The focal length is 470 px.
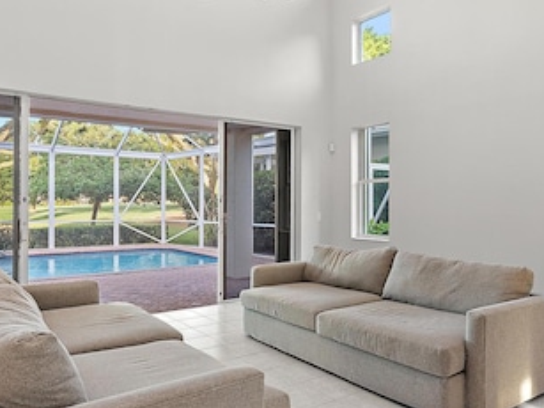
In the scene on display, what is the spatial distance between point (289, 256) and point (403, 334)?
3.65 m

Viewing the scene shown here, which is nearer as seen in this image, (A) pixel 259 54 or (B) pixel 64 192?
(A) pixel 259 54

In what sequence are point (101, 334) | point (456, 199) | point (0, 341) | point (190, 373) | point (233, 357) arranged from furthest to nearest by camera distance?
point (456, 199) > point (233, 357) > point (101, 334) > point (190, 373) > point (0, 341)

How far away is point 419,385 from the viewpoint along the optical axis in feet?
9.07

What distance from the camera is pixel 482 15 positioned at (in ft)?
16.6

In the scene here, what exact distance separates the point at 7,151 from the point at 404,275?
4.14 m

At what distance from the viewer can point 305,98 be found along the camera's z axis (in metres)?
6.49

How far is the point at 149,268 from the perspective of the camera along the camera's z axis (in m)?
9.16

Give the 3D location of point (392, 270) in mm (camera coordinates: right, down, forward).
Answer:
(960, 545, 3899)

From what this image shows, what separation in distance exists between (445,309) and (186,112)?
3409 millimetres

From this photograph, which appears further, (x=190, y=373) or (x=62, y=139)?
(x=62, y=139)

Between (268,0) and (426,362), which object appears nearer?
(426,362)

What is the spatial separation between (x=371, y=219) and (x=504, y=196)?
186cm

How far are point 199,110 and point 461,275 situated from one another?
10.9 ft

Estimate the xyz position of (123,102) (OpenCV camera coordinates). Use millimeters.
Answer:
(-1596, -1075, 4827)

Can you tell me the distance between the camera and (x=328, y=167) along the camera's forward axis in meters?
6.72

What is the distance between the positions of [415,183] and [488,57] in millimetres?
1525

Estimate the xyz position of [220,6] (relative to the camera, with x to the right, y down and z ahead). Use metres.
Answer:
(-0.65, -2.38, 5.60)

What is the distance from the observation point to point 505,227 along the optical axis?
4859mm

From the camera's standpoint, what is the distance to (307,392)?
10.1 feet

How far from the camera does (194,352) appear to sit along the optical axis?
7.96 feet

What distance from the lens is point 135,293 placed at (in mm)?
6364

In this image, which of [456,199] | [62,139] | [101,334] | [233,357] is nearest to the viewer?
[101,334]
